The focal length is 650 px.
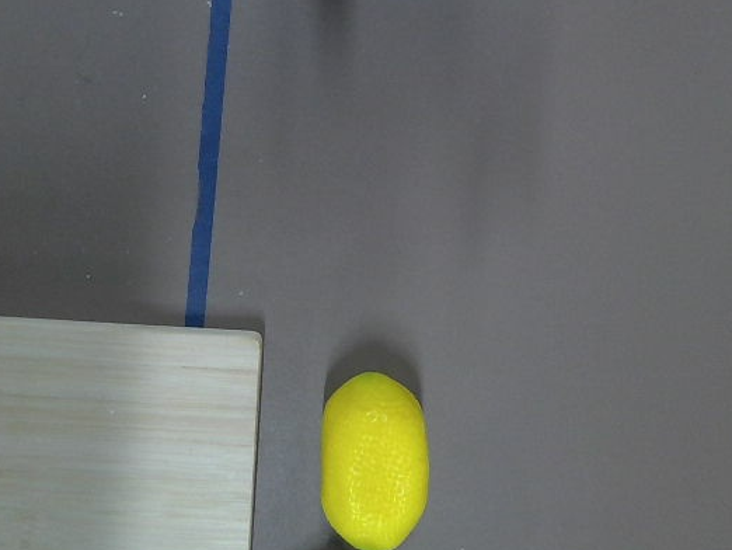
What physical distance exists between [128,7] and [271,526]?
0.277 m

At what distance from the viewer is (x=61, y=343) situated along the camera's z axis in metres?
0.315

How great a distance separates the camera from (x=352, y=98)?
328 mm

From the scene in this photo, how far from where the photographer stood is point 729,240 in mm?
356

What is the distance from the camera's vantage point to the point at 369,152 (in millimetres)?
332

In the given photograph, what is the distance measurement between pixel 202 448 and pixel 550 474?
7.33 inches

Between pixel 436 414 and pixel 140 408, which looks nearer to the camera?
pixel 140 408

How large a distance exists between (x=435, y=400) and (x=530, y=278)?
0.082 meters

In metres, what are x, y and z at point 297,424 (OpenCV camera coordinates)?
(-0.036, 0.079, 0.343)

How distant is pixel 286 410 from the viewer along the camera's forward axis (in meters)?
0.342

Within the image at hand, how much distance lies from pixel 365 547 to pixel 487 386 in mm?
103

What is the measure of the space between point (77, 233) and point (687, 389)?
33.4cm

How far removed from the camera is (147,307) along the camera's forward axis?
329 millimetres

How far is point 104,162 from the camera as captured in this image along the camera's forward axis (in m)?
0.320

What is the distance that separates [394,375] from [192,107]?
17.3 centimetres

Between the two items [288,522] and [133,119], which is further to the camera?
[288,522]

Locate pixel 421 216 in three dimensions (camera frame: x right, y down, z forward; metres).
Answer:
(0.029, -0.030, 0.338)

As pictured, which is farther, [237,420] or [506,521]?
[506,521]

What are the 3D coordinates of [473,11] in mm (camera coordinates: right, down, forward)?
(55, -135, 330)

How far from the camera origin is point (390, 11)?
32.6 centimetres

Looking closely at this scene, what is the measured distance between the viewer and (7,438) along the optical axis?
317mm
